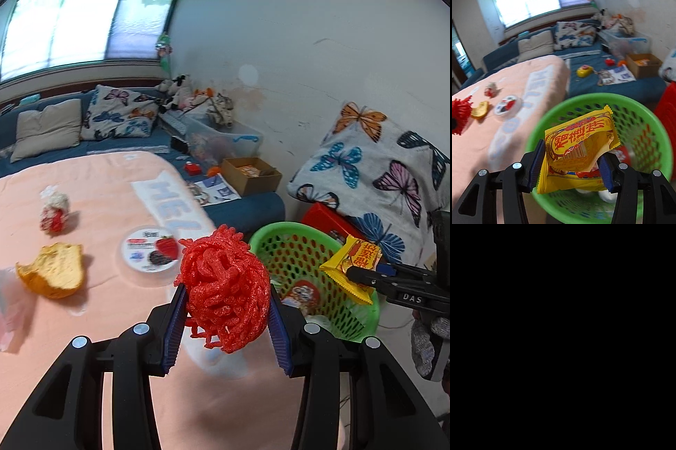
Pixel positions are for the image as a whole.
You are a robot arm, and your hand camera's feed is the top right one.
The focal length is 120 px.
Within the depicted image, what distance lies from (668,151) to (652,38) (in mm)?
984

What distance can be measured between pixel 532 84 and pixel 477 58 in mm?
2567

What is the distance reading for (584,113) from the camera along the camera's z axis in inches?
11.67

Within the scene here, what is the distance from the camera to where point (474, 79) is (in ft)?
5.637

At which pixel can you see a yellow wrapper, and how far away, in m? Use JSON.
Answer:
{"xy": [579, 142], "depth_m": 0.092}

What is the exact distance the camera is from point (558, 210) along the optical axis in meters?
0.128

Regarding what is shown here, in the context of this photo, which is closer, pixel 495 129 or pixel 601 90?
pixel 495 129

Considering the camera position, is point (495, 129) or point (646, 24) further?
point (646, 24)

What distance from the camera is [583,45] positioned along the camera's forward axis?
141.8 cm

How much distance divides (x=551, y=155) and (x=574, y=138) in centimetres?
2.5

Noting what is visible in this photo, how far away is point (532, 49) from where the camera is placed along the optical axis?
1641 millimetres

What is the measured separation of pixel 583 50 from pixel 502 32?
2.050 meters

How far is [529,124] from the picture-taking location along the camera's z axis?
262 mm

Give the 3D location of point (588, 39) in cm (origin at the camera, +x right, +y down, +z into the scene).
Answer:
(32.3, -99.6, 142.3)

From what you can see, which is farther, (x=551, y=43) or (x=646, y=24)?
(x=551, y=43)

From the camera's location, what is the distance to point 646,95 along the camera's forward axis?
0.627 meters

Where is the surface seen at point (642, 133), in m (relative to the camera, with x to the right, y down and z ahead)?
(0.177, 0.050, 0.230)

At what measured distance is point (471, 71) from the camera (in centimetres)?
285.4
